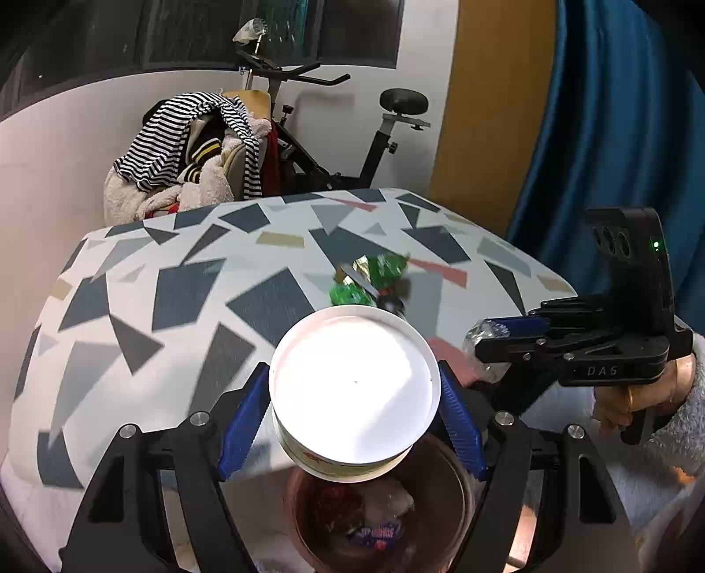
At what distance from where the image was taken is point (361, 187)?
45.65 inches

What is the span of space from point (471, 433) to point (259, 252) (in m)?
0.412

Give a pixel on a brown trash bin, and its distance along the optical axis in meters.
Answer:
(458, 498), 0.297 meters

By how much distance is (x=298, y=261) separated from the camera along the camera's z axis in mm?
413

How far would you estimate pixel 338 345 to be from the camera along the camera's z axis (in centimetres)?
11.5

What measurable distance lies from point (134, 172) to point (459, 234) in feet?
3.378

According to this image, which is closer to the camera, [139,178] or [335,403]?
[335,403]

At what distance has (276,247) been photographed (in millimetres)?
438

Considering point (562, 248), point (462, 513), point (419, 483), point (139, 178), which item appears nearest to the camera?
point (462, 513)

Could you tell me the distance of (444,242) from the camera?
515mm

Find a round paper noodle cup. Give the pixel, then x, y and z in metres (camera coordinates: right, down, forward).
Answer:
[354, 389], at (0.002, 0.038, 0.102)

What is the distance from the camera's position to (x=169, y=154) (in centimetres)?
66.5

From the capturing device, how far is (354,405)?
0.320ft

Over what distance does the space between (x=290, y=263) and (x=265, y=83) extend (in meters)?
1.495

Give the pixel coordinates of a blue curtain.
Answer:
(617,132)

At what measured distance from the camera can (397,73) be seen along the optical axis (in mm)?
1006

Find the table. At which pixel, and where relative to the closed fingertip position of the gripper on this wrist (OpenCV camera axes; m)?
[176, 282], offset (-0.257, -0.051, 0.212)

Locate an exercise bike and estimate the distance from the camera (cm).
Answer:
(388, 123), 96.1 cm

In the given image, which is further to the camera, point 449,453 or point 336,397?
point 449,453

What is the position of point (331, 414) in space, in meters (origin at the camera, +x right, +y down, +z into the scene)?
(-0.007, 0.045, 0.094)

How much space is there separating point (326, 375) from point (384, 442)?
0.115 ft

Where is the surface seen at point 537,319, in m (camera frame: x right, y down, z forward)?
(0.150, 0.021, 0.179)
